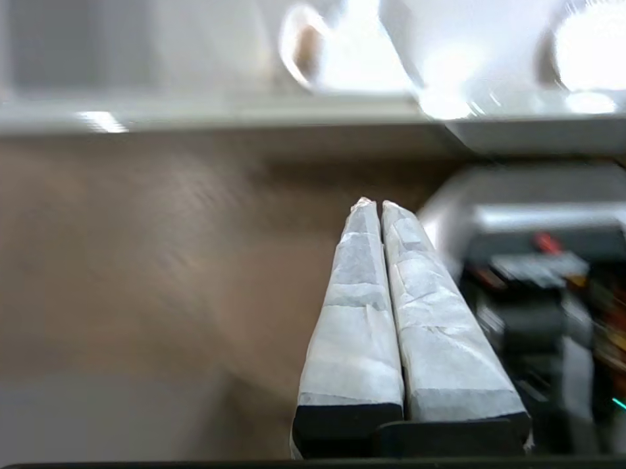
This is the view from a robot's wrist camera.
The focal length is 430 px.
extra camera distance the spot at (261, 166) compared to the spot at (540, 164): 24.9 centimeters
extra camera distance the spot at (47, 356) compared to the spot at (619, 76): 47.2 centimeters
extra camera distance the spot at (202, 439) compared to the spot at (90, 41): 26.0 centimeters
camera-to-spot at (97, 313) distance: 89.0 centimeters
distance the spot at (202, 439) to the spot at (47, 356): 41.5 centimeters
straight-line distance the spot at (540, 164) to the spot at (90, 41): 59.8 centimeters
